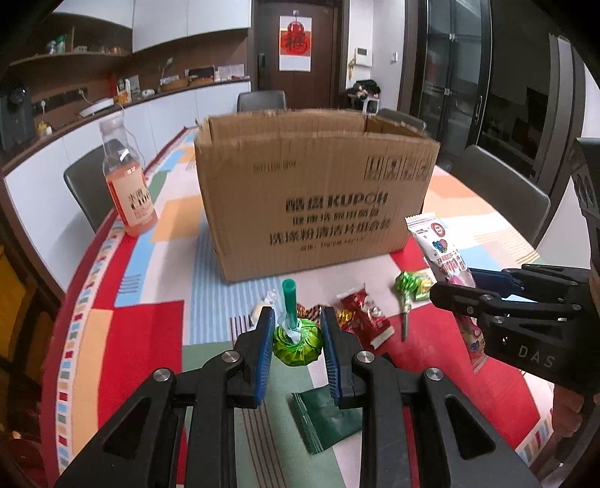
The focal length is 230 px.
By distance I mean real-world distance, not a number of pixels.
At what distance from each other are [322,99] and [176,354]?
2.654 meters

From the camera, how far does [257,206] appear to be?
7.21 inches

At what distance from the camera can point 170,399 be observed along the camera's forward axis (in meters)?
0.054

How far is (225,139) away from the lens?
0.849ft

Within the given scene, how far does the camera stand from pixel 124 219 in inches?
11.09

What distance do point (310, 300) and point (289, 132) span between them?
0.215 meters

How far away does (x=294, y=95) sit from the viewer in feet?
6.604

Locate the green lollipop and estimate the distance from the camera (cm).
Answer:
(298, 347), 9.7 cm

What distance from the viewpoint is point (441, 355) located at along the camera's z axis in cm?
17.8

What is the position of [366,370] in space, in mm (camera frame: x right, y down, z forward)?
(23, 39, 69)

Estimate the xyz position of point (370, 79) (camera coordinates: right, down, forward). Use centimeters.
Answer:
(77.3, -185.1, 181.8)

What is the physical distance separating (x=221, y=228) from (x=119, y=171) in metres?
0.212

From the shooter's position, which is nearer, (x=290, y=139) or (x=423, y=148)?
(x=290, y=139)

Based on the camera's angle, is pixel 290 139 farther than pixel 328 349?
Yes

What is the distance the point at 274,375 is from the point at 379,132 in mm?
318

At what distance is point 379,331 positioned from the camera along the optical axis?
187 millimetres

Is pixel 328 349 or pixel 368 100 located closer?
pixel 328 349

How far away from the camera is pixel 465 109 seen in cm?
101.7
